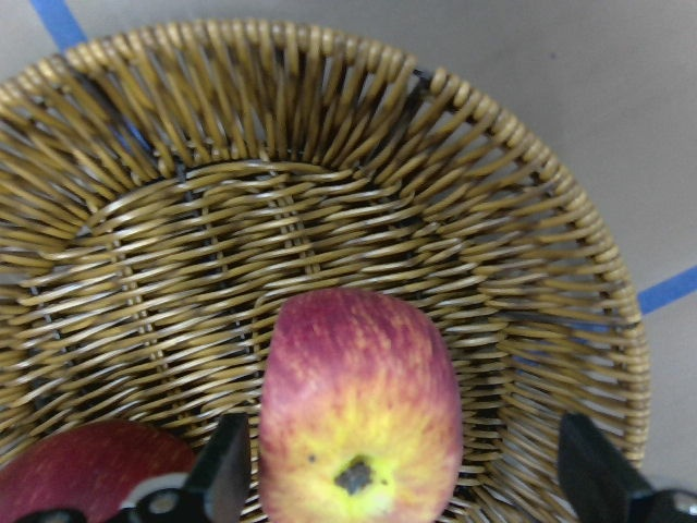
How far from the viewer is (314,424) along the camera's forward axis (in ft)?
0.40

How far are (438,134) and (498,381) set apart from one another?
0.10m

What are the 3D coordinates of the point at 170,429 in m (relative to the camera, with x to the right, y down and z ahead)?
(-0.070, 0.065, 0.193)

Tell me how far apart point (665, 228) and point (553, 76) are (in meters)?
0.07

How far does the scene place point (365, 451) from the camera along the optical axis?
126 mm

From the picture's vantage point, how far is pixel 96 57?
0.450 ft

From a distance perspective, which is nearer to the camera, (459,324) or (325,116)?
(325,116)

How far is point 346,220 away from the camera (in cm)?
18.3

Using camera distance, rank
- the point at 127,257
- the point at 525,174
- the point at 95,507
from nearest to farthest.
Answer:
the point at 95,507, the point at 525,174, the point at 127,257

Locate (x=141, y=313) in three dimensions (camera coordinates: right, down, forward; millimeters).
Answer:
(-78, 19, 185)

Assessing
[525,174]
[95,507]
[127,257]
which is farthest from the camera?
[127,257]

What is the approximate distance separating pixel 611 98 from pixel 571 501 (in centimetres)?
13.7

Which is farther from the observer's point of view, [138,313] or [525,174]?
[138,313]

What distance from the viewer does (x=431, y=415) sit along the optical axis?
5.10 inches

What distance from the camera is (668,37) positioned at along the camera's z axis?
0.18 meters

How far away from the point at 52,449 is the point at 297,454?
0.257ft

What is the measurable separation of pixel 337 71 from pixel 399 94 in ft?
0.07

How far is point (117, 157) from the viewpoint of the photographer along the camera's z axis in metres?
0.17

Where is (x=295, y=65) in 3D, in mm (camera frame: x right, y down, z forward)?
(-17, -58, 151)

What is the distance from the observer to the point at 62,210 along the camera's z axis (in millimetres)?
169

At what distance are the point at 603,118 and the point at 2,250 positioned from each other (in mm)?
216

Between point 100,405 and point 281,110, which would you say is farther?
point 100,405

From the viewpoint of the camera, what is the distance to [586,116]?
0.602ft
